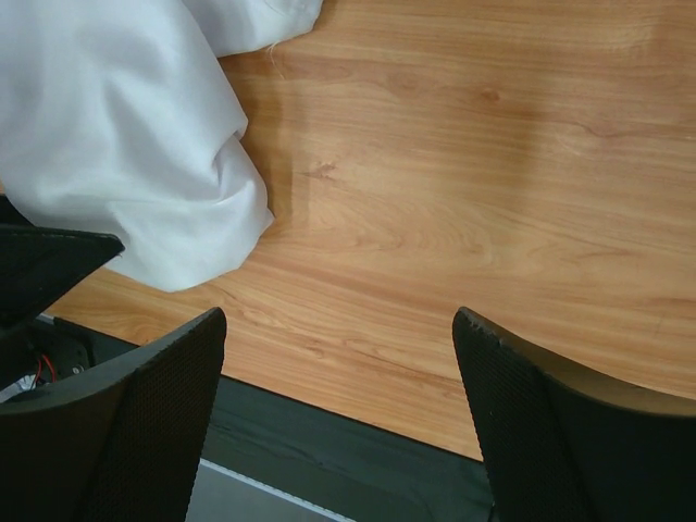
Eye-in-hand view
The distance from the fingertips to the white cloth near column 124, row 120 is seventeen centimetres.
